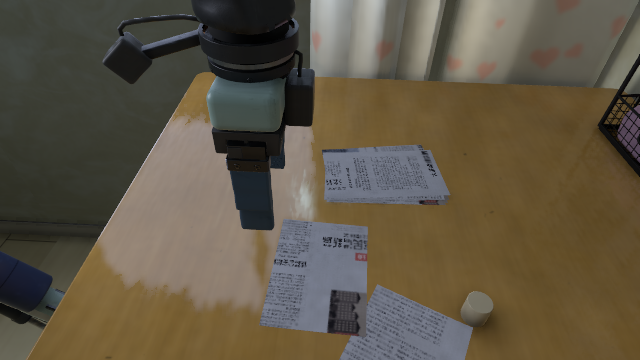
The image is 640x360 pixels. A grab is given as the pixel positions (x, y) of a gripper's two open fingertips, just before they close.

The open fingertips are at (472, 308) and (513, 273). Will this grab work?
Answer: No

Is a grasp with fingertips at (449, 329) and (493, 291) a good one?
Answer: Yes

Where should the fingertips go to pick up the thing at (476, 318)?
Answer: [[452, 299], [497, 326]]

